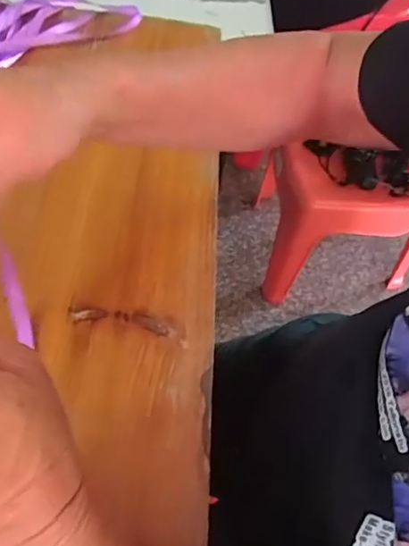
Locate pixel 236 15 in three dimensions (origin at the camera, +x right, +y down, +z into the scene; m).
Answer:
(0.041, -0.351, 0.699)

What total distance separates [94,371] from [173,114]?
17.0cm

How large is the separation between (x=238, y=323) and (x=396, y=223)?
0.402m

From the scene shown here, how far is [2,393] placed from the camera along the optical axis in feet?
0.620

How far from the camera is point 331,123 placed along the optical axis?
1.170ft

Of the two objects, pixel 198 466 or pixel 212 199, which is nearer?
pixel 198 466

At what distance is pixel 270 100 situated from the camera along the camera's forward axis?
0.340m

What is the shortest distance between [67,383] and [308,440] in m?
0.232

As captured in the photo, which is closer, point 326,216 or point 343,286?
point 326,216

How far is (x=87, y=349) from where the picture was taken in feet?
1.081

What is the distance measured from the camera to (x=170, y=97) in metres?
0.298

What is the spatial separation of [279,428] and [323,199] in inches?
25.63

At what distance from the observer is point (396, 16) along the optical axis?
123.8 centimetres

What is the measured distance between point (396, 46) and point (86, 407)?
289mm

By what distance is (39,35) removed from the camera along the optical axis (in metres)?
0.508

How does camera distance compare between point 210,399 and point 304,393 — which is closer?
point 210,399

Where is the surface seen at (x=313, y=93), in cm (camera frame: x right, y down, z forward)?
(6.9, -11.6, 33.9)

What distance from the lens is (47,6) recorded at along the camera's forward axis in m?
0.556

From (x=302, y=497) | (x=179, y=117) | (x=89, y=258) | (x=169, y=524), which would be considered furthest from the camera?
(x=302, y=497)

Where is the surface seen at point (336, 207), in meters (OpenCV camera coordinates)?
(0.251, -0.127, 1.024)

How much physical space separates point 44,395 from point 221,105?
0.214 m

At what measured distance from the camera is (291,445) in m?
0.450

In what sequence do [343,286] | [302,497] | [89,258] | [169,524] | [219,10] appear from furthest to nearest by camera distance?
[343,286] > [219,10] > [302,497] > [89,258] > [169,524]
